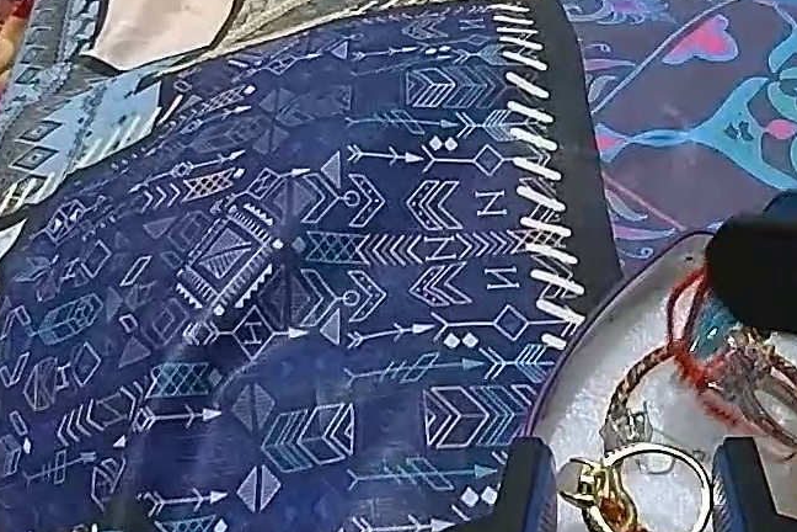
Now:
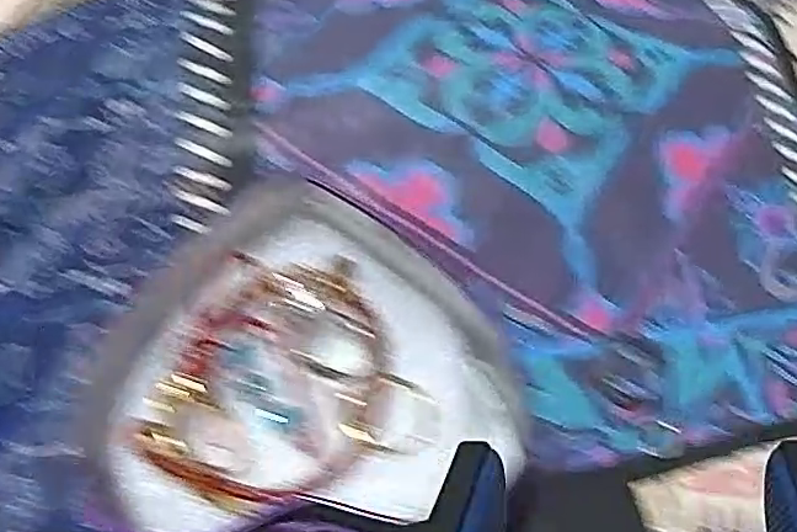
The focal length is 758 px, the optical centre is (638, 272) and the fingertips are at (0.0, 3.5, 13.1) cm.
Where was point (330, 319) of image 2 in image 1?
[759, 384]
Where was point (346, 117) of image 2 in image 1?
[693, 173]
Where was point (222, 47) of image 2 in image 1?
[541, 87]
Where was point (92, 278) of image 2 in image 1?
[429, 328]
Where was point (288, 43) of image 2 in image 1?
[616, 91]
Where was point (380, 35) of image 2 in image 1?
[715, 91]
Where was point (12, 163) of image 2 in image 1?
[305, 190]
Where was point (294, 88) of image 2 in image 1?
[636, 139]
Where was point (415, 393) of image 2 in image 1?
out of view
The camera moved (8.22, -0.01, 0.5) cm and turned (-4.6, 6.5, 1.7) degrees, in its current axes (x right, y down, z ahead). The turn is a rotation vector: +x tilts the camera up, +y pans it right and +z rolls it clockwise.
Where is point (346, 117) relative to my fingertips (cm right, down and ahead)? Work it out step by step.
In image 1: (693, 173)
Lens distortion: too large to triangulate
Estimated depth ≈ 22.5 cm
Right of the camera ≈ -9.3 cm
Down from the camera ≈ -4.9 cm
From the fingertips = (right, down, depth) - fingertips = (-9.3, -4.9, 22.5) - (0.0, 3.5, 13.1) = (-9.3, -8.4, 9.4) cm
Between the fingers? no
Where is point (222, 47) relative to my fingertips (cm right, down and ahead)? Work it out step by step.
In image 1: (541, 87)
Lens distortion: too large to triangulate
Estimated depth ≈ 22.1 cm
Right of the camera ≈ -14.1 cm
Down from the camera ≈ -7.6 cm
From the fingertips = (right, down, depth) - fingertips = (-14.1, -7.6, 22.1) - (0.0, 3.5, 13.1) = (-14.1, -11.1, 9.0) cm
Between the fingers? no
